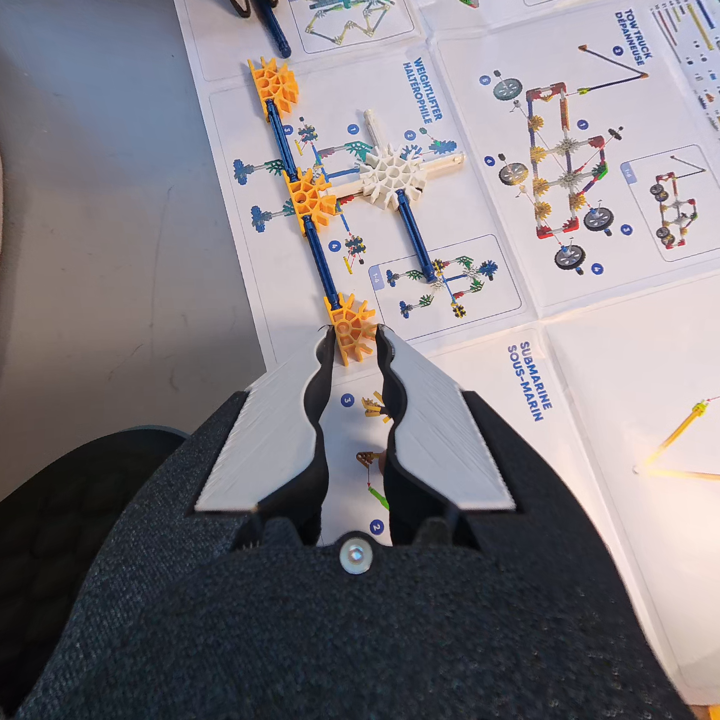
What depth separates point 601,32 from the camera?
19.3 cm

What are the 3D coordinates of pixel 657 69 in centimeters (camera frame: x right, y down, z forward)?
(18.7, -18.3, 19.0)

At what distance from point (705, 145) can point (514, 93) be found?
119mm

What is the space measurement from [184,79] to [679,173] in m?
0.30

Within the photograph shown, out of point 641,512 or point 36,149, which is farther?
point 36,149

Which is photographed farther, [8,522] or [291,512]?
[8,522]

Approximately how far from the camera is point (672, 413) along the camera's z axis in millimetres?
156

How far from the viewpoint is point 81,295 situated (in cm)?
15.8

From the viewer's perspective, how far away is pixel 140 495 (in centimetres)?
6.5

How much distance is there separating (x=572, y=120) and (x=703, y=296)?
127 mm

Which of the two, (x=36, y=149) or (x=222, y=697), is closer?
(x=222, y=697)

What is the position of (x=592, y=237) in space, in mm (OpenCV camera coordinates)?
(132, -70, 172)

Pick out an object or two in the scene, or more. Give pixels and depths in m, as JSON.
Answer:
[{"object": "yellow connector", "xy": [350, 331], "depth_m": 0.153}, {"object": "held blue rod", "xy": [275, 29], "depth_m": 0.180}]

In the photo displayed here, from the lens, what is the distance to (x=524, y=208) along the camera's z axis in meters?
0.17

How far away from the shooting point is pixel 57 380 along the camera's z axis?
151 mm

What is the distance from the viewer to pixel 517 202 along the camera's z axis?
0.572 feet

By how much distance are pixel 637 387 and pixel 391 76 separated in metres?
0.23

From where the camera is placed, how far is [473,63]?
0.19 m
